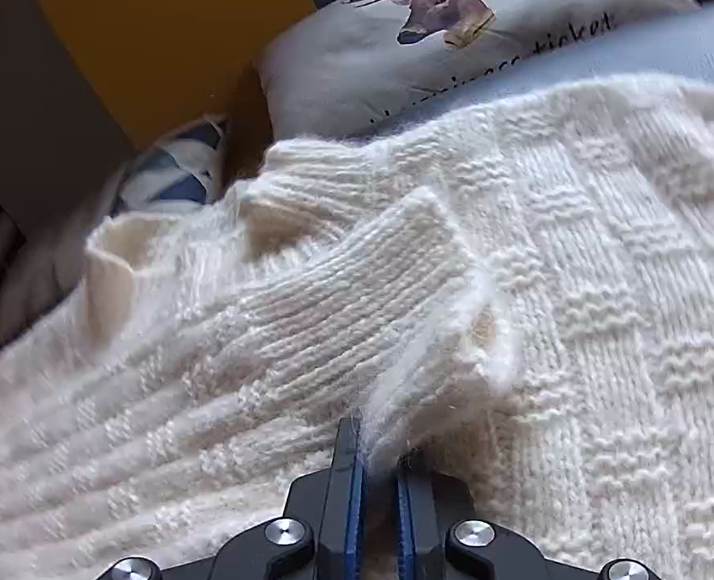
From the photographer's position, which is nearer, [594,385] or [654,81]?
[594,385]

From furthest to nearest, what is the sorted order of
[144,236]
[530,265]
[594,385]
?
[144,236] → [530,265] → [594,385]

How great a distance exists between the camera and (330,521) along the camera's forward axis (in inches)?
3.33

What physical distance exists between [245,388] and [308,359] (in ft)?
0.08

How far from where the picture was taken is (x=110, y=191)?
672 mm

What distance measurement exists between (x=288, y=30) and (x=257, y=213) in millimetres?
554

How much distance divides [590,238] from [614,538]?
8.3 cm

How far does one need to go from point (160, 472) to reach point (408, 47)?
1.540ft

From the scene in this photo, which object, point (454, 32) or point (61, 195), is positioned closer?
point (454, 32)

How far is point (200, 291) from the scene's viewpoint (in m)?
0.20

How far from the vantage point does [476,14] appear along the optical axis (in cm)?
45.7

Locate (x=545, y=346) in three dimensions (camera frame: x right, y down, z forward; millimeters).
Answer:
(47, 14, 121)

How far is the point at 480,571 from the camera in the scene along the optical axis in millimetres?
71

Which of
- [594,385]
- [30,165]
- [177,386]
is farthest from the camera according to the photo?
[30,165]

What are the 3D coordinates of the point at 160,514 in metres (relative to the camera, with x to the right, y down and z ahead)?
(-0.064, 0.071, 0.143)

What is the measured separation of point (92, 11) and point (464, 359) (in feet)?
2.78

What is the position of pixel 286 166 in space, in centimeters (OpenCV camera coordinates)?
(-2.9, -5.1, 20.4)

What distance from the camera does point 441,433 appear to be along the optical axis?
0.11 meters

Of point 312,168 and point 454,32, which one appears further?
point 454,32

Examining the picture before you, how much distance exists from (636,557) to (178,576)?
0.09 meters

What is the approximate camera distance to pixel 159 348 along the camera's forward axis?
0.19 metres

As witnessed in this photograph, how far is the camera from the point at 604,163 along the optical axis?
14.9 centimetres

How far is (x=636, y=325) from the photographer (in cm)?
11.3
